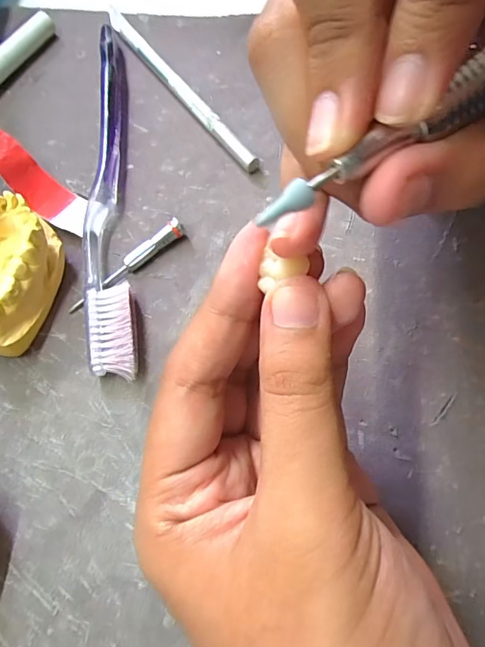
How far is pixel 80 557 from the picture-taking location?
0.504 ft

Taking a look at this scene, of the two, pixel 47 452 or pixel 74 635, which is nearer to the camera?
pixel 74 635

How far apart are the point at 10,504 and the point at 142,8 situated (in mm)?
344

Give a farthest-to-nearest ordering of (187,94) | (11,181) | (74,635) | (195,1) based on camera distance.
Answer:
(195,1) → (187,94) → (11,181) → (74,635)

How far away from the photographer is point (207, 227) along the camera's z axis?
200mm

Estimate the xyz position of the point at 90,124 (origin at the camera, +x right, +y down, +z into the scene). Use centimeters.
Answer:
(-7.7, -10.1, 22.3)

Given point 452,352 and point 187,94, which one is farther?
point 187,94

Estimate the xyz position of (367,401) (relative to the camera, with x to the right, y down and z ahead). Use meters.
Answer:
(0.049, 0.030, 0.171)

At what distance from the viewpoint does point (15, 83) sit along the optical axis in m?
0.232

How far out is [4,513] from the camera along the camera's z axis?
159mm

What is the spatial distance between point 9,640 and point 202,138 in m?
0.216

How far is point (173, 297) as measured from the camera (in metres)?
0.188

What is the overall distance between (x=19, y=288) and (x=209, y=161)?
0.105 m

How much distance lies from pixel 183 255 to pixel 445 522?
146 millimetres

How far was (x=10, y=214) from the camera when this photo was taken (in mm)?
176

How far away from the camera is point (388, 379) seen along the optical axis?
173mm

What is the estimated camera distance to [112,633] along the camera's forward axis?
0.478ft

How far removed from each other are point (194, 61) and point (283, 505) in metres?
0.234

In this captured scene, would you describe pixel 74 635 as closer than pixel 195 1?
Yes

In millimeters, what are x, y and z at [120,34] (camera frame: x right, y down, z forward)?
(-67, -158, 240)

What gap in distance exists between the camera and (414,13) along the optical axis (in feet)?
0.245

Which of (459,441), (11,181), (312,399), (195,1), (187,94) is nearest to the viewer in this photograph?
(312,399)
